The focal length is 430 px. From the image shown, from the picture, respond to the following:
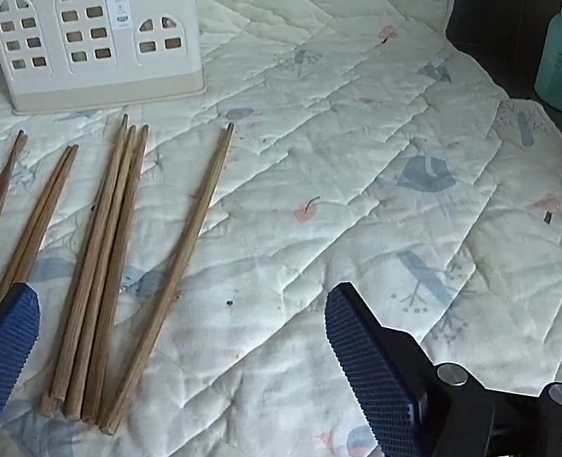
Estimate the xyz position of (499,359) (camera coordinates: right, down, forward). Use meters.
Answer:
(0.115, 0.069, 0.195)

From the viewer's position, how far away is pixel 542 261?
0.780 feet

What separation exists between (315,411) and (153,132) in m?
0.246

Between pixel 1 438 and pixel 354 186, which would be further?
pixel 354 186

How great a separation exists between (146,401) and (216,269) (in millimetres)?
82

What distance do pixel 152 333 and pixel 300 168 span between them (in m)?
0.155

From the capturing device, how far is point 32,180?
0.280 meters

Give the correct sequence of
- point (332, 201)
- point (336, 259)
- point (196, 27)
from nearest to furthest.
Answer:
point (336, 259) < point (332, 201) < point (196, 27)

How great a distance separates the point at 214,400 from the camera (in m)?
0.182

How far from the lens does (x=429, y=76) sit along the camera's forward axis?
0.411 meters

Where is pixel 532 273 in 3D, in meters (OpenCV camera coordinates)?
(0.156, 0.031, 0.232)

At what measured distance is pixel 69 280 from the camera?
21.9 cm

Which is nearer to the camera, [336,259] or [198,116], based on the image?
[336,259]

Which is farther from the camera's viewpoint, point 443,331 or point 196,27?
point 196,27

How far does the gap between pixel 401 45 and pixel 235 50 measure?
198 millimetres

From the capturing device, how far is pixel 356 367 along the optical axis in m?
0.101

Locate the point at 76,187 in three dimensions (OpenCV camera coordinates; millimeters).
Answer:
(-141, -27, 276)

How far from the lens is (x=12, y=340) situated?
8.7 cm

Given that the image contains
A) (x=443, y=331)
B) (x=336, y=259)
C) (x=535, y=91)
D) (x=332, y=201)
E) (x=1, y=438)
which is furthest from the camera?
(x=535, y=91)

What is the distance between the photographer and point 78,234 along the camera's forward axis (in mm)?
246

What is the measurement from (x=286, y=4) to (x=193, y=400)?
41.7 cm

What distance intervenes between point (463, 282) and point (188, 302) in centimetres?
15.3

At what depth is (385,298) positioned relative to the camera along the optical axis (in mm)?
221
